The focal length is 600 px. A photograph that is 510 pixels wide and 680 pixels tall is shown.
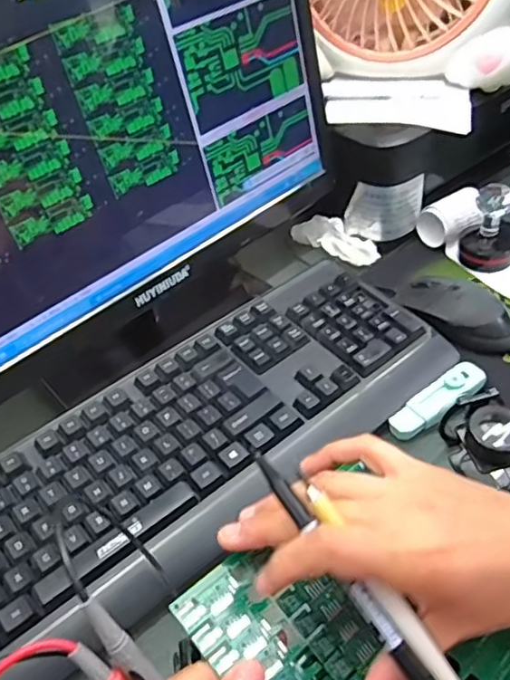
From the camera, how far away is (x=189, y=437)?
43.8 cm

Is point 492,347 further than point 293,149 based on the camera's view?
No

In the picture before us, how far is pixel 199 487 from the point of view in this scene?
41.0 centimetres

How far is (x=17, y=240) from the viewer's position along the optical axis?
422 mm

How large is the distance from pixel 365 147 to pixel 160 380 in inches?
11.68

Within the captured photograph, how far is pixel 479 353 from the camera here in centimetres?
50.0

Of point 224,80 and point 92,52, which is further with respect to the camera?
point 224,80

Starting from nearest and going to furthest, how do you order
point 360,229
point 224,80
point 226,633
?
1. point 226,633
2. point 224,80
3. point 360,229

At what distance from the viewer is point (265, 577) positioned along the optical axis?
0.266 m

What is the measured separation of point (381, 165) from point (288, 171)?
0.299 feet

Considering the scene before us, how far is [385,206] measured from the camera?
0.608m

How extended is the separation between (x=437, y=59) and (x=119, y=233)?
1.315ft

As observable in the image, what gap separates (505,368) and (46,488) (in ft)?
1.207

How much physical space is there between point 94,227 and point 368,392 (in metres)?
0.415

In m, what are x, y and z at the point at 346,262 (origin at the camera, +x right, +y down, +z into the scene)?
(0.094, -0.079, 0.620)

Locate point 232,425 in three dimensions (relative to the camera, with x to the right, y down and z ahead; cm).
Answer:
(-1.7, 6.3, 44.4)

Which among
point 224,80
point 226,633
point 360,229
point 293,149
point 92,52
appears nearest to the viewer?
point 226,633

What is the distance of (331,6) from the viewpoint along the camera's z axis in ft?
2.047

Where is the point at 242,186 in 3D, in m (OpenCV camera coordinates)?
(-0.011, -0.133, 0.538)

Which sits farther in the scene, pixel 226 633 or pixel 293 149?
pixel 293 149

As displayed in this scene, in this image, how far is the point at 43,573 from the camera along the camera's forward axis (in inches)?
14.63

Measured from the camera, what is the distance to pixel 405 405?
0.465m

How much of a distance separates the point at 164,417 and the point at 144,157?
7.78 inches
